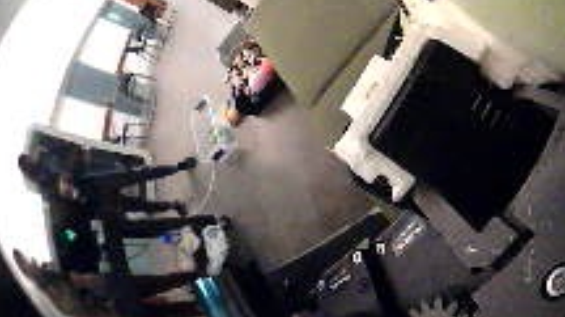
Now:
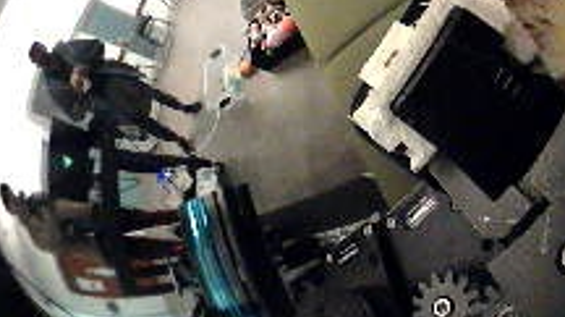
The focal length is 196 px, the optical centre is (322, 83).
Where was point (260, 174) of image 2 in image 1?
[267, 224]
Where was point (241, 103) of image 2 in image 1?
[235, 152]
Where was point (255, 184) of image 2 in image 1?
[263, 236]
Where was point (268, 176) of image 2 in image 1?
[275, 226]
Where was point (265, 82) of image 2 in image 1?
[254, 128]
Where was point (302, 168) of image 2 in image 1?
[309, 213]
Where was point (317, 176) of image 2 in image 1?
[326, 220]
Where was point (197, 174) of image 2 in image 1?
[203, 233]
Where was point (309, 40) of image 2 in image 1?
[290, 81]
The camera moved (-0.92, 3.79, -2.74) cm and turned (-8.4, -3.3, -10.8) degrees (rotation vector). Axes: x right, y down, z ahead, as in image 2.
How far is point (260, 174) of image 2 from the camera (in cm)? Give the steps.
In image 1: (267, 224)
Lens distortion: too large to triangulate
Estimated depth ~ 115.4 cm
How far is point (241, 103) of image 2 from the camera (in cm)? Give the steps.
In image 1: (235, 152)
Lens distortion: too large to triangulate
Estimated depth ~ 144.6 cm
